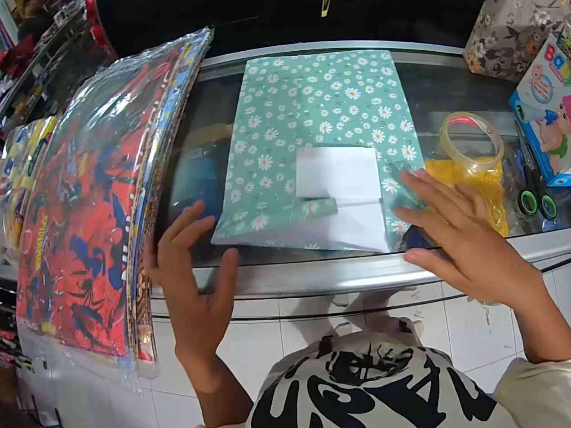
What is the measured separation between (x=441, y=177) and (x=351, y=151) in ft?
0.861

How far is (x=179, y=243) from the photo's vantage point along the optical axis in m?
0.212

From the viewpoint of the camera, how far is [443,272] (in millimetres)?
202

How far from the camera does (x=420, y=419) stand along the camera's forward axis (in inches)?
6.37

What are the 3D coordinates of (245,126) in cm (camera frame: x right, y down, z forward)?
(-5.4, -11.0, 33.6)

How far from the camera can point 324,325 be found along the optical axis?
1.200m

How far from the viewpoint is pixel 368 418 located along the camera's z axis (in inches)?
7.08

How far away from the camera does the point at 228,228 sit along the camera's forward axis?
0.248 meters

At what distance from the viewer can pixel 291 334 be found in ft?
3.967

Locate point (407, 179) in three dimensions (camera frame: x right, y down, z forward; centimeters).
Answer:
(11.3, -3.3, 23.9)

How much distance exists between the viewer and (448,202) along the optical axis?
21.1cm

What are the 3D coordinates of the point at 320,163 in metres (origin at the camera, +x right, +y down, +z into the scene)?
(0.036, -0.053, 0.286)

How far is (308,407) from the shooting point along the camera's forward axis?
205 millimetres

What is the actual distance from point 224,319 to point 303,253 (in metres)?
0.165
